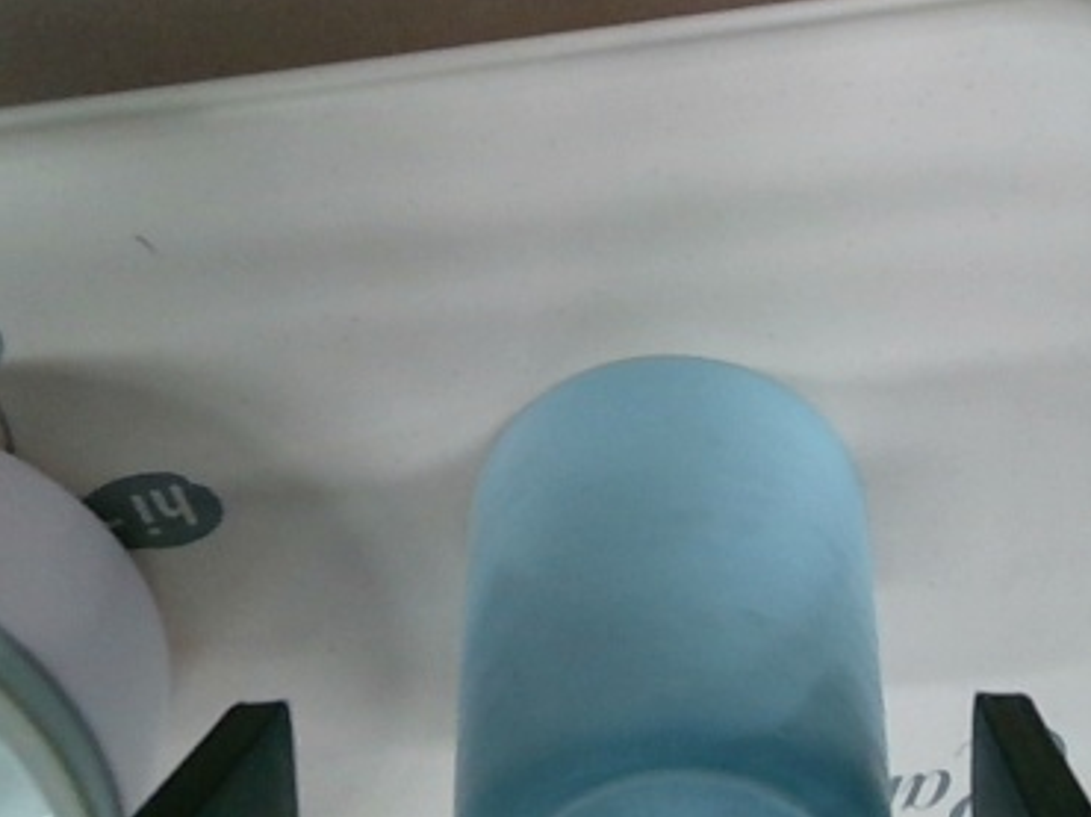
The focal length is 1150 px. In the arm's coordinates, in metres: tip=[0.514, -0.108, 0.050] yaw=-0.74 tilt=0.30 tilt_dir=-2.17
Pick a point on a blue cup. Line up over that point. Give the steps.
Blue cup: pixel (676, 673)
Where the gripper would land: (639, 719)
Offset right in the picture ~ 0.006 m
Offset up in the picture ~ 0.024 m
Picture right, in the arm's axes = (cos(yaw), sin(yaw)) = (cos(-0.74), sin(-0.74)) = (0.738, -0.674)
Picture up, in the arm's axes = (-sin(yaw), cos(yaw)) = (0.674, 0.738)
Move = offset right * picture right + offset up * picture up = 0.006 * (0.738, -0.674) + 0.024 * (0.674, 0.738) = (0.021, 0.014) m
New position = tip + move = (0.514, -0.108) + (0.021, 0.014) = (0.535, -0.094) m
Distance to move = sqrt(0.021**2 + 0.014**2) = 0.025 m
Lined up to begin with (within 0.02 m)? 0.025 >= 0.02, so no
